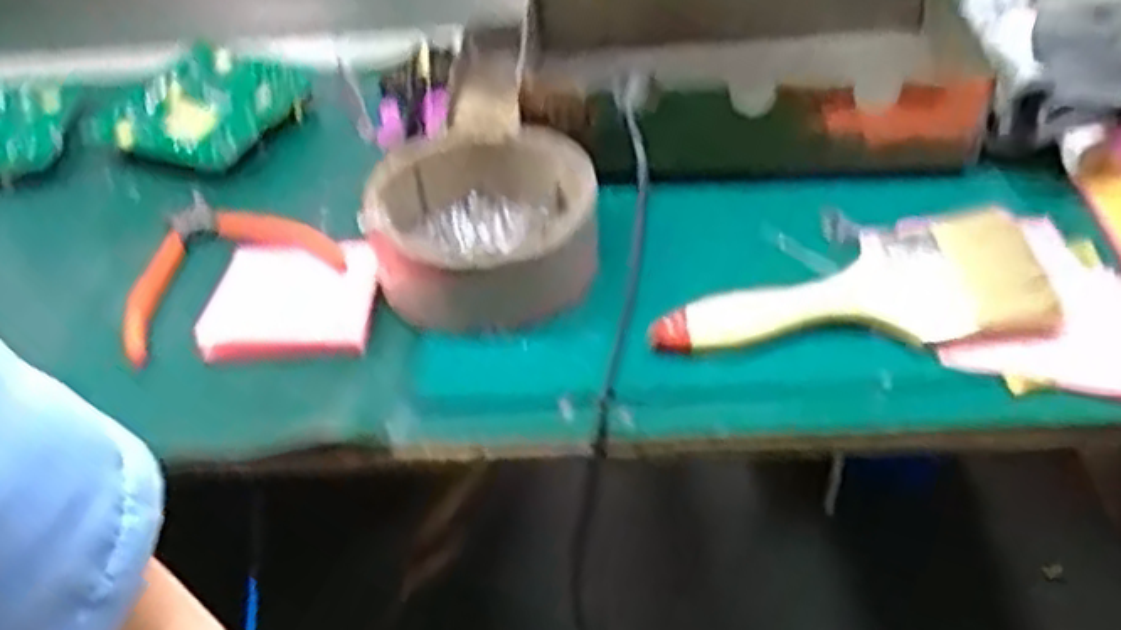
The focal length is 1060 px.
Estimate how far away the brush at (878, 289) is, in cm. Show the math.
Opposite edges: (650, 325), (1054, 291)
Physical span across the view: about 21.0 cm
Span in the image = sqrt((1054 - 650)^2 + (325 - 291)^2) = 405 px
Distance from the camera = focal length * physical span / span in the image = 1060 * 21.0 / 405 = 55.0 cm
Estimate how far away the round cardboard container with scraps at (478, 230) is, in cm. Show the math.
Opposite edges: (359, 228), (598, 228)
Physical span across the view: about 13.2 cm
Span in the image = 598 - 359 = 239 px
Distance from the camera = focal length * physical span / span in the image = 1060 * 13.2 / 239 = 58.5 cm
